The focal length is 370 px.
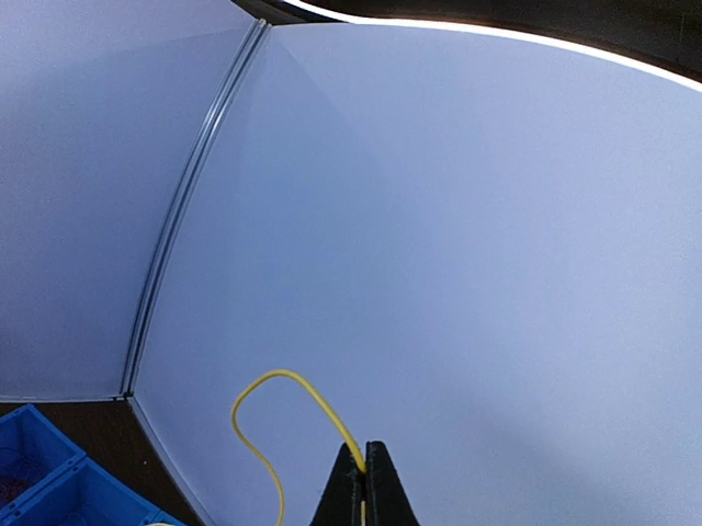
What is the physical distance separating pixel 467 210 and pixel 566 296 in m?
0.144

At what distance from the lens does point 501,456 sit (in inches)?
13.49

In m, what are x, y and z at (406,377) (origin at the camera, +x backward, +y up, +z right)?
(-0.421, -0.137, 0.059)

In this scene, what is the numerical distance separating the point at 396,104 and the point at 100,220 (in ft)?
1.965

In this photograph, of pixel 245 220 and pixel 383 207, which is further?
pixel 245 220

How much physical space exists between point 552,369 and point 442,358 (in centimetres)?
12.3

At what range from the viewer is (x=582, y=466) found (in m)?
0.293

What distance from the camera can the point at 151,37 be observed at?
1.766ft

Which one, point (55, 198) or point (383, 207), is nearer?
point (383, 207)

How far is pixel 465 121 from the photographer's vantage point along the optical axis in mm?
413

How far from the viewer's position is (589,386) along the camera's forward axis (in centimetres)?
30.7

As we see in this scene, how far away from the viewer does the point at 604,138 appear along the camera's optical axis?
12.47 inches

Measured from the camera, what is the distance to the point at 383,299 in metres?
0.453

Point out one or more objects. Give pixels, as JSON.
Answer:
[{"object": "yellow cable", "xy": [310, 388]}]

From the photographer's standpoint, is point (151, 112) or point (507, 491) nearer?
point (507, 491)

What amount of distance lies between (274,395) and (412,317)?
0.254m

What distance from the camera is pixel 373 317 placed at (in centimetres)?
45.7

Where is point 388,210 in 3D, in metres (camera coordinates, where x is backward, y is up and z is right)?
(-0.463, 0.062, 0.040)
